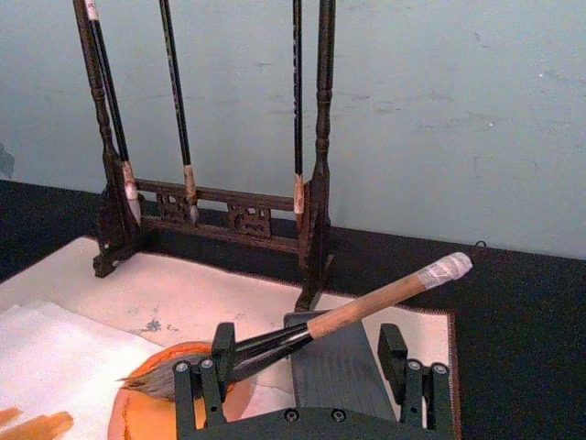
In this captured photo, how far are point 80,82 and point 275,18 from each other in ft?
1.190

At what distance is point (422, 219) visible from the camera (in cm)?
48.7

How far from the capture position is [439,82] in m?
0.408

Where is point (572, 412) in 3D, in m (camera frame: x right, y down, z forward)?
(0.204, 0.138, 0.259)

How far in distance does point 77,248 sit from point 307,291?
0.343 m

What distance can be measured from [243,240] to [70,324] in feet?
0.628

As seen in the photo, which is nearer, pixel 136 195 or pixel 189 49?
pixel 136 195

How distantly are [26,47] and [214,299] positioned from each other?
1.844 feet

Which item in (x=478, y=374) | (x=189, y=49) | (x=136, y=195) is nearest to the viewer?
(x=478, y=374)

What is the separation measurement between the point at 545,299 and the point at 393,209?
20.1 centimetres

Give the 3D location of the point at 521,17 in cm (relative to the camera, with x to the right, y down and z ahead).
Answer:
(23.1, -20.3, 35.8)

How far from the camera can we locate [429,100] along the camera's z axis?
1.377 feet

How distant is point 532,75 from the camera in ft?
1.231

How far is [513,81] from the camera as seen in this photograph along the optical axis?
383mm

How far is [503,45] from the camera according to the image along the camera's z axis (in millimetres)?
372

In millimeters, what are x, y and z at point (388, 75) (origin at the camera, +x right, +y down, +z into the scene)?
(115, -171, 423)

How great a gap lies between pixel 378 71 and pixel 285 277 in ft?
0.873

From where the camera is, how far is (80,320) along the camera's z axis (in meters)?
0.363

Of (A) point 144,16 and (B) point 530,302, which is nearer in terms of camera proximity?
(B) point 530,302

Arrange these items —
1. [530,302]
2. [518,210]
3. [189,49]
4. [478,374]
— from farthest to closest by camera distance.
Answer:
[189,49], [518,210], [530,302], [478,374]

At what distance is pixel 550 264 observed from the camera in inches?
16.50

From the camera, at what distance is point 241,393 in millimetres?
275

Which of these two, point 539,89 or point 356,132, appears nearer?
point 539,89
